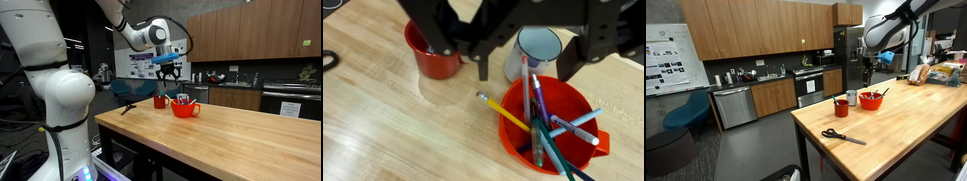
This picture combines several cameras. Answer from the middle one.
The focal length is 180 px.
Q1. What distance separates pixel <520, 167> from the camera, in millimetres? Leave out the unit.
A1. 215

